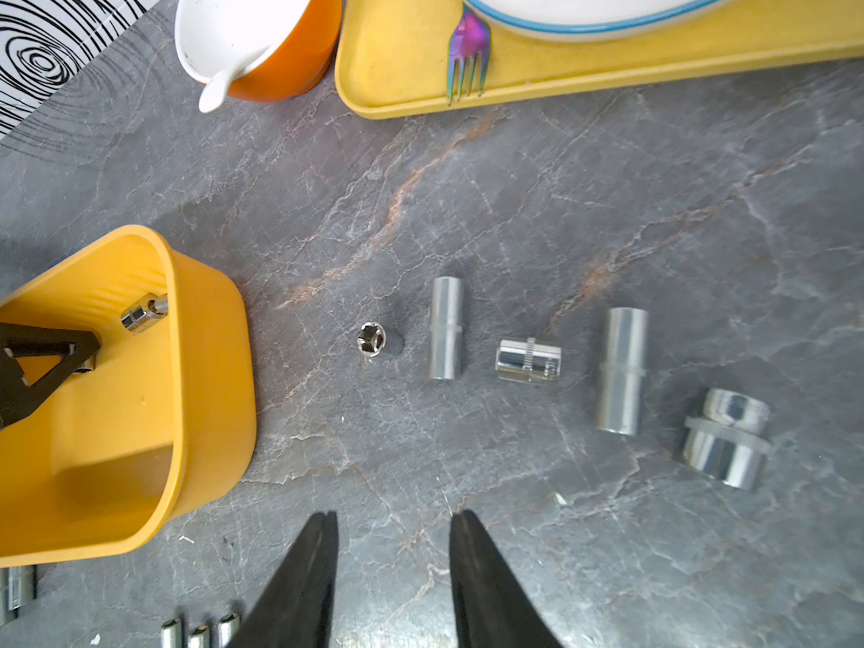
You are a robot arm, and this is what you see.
> How big is the sideways gap from the hand to the storage box at [214, 392], and which way? No need to be exact. Write numbers in words.
Left: ten centimetres.
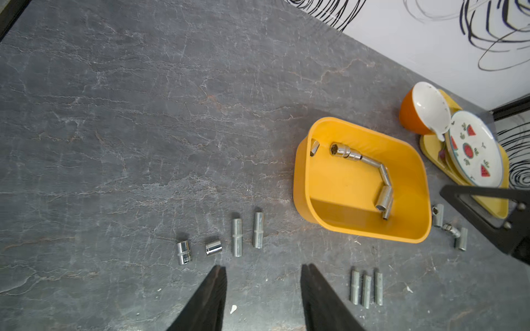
> How big is the sideways gap from the hand to the box at [344, 186], and which way? No need to be exact. Write numbers in words.
Right: fifteen centimetres.
